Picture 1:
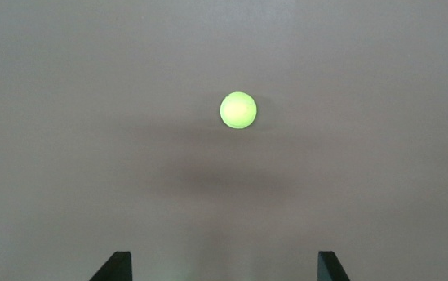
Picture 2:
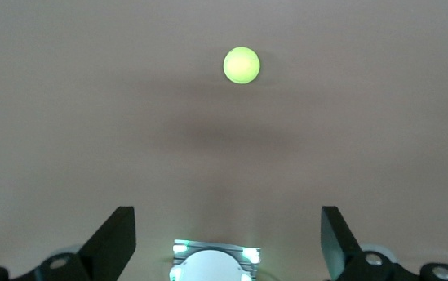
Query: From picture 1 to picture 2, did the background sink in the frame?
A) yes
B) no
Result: B) no
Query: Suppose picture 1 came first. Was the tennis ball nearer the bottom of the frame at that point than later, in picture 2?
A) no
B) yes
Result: B) yes
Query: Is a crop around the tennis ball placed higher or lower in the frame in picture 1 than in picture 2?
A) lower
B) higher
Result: A) lower
